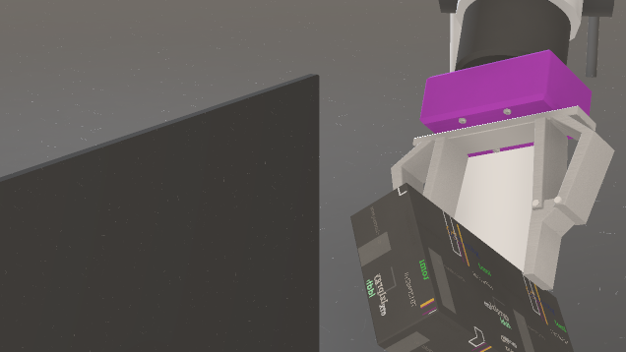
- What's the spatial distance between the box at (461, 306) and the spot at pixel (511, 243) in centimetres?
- 32.6 cm
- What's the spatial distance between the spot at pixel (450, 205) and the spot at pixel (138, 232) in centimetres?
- 21.3 cm
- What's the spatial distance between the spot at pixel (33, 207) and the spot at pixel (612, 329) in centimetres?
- 112.5 cm
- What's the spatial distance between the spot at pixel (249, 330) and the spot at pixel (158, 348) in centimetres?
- 10.9 cm
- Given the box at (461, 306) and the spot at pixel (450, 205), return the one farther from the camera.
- the spot at pixel (450, 205)
